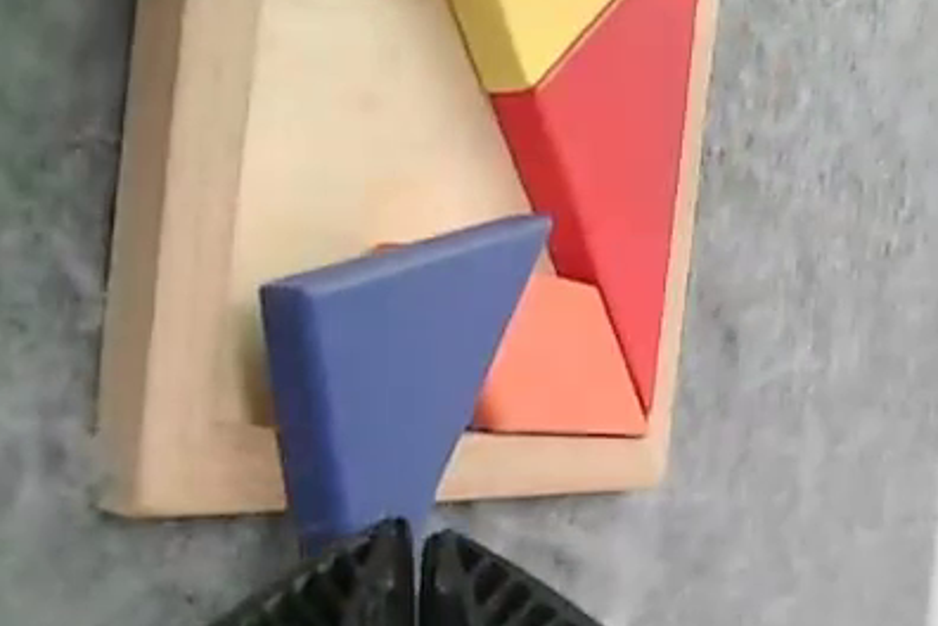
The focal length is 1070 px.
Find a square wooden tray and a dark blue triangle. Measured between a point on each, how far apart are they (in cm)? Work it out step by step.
Square wooden tray: pixel (164, 245), depth ≈ 11.2 cm
Dark blue triangle: pixel (392, 368), depth ≈ 13.2 cm
Offset across the image ≈ 2.5 cm
Depth offset = 13.2 − 11.2 = 2.0 cm
Straight-line distance = √(offset across the image² + depth offset²) = √(2.5² + 2.0²) = 3.2 cm
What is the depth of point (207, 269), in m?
0.12
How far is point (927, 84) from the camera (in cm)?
36.3
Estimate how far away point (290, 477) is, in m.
0.13
